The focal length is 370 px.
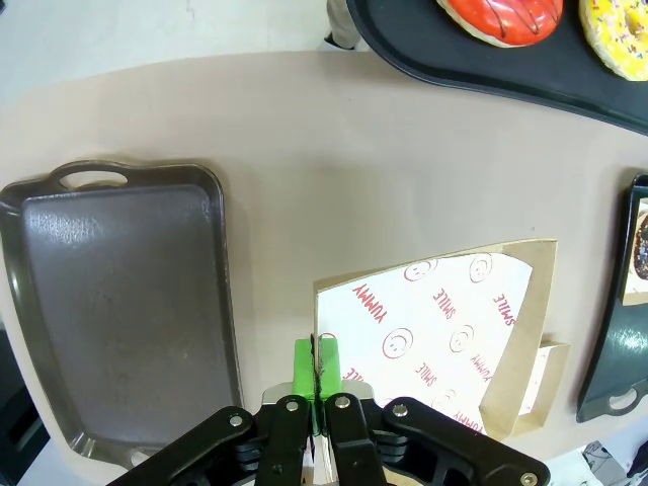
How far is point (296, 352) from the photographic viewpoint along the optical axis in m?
0.130

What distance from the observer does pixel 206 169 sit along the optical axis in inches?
12.08

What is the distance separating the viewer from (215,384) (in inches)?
15.26

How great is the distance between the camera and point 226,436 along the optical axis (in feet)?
0.283

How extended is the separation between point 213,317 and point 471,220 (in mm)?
288

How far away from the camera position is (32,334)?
1.144 ft

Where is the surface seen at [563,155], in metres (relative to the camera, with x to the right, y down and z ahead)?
(0.277, -0.107, 0.351)

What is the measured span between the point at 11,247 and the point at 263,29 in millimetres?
374

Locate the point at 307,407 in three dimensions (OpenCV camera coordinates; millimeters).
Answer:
(-5, 46, 99)

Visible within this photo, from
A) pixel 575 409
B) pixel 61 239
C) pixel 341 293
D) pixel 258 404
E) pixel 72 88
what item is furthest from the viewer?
pixel 575 409

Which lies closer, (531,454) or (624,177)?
(624,177)

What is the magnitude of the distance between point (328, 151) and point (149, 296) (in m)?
0.237

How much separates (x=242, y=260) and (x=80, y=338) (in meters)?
0.234

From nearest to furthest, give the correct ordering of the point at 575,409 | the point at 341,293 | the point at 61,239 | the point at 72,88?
the point at 341,293 → the point at 72,88 → the point at 61,239 → the point at 575,409

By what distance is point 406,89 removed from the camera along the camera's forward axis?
327 mm

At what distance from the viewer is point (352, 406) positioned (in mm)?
98

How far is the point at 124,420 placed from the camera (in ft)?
1.304

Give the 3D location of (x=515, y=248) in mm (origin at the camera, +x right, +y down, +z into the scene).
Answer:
(96, 0, 165)

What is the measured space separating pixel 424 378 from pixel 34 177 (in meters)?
0.431

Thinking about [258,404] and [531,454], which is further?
[531,454]

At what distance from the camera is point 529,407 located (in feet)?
1.444

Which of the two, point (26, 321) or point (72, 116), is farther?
point (26, 321)

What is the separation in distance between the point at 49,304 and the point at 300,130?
359 mm
